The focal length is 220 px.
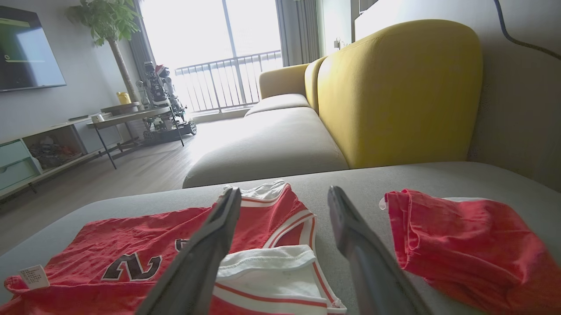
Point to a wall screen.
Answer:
[26, 48]

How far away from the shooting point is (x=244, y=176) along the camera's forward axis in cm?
70.2

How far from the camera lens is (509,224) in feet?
0.787

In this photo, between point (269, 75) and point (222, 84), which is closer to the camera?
point (269, 75)

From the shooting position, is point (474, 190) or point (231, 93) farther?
point (231, 93)

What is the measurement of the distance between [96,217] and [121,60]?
322.5 cm

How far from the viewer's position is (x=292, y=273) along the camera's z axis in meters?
0.247

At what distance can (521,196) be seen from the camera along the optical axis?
337 mm

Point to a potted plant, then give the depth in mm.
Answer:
(105, 22), 2389 mm

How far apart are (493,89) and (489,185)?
257 millimetres

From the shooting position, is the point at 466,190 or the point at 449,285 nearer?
the point at 449,285

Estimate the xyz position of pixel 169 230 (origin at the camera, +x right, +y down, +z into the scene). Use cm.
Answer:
(-18.5, 12.3, 36.3)

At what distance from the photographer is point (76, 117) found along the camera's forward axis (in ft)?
7.853

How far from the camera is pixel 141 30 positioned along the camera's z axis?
3226 millimetres

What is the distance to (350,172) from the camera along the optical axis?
0.486 meters

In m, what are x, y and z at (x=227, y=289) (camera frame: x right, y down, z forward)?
(-0.055, 0.141, 0.228)

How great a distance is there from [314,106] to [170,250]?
154.1 centimetres

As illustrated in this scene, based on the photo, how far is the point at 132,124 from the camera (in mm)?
2734

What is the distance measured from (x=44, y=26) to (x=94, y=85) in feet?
2.409
